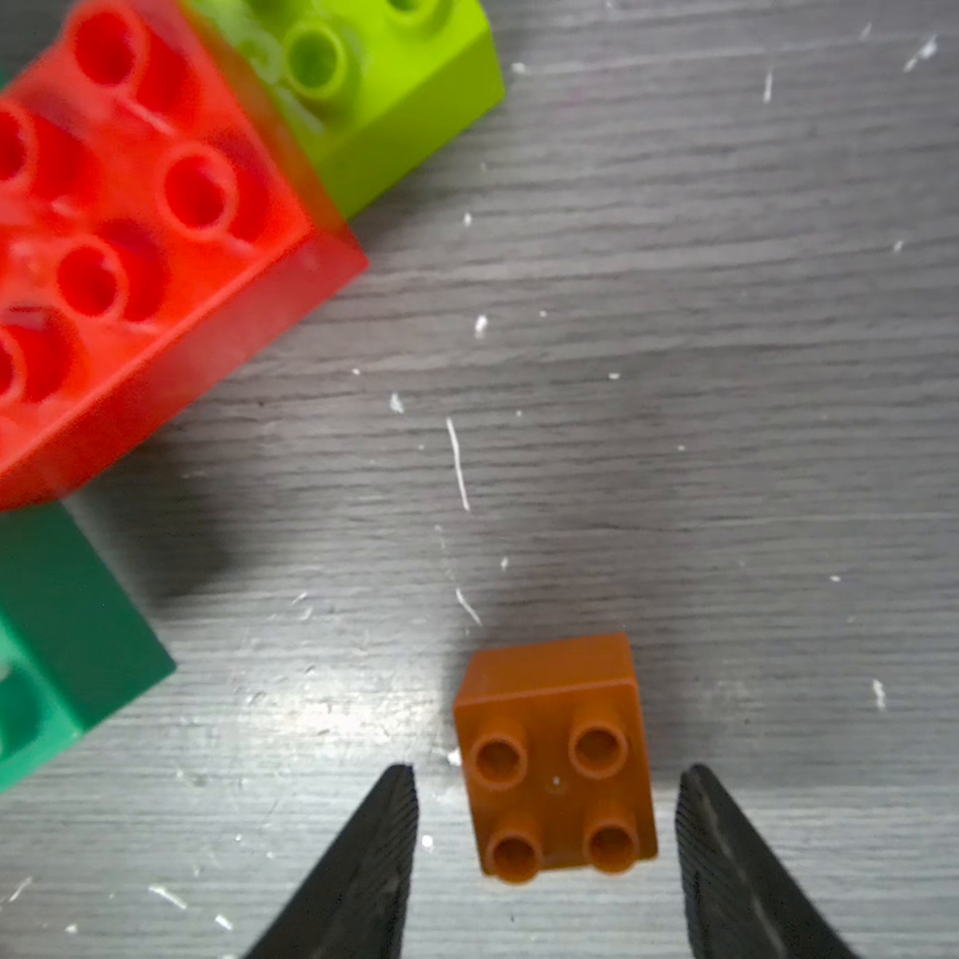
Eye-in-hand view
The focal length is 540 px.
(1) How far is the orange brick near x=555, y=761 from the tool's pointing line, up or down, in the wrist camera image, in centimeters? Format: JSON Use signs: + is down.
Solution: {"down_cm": -1.2}
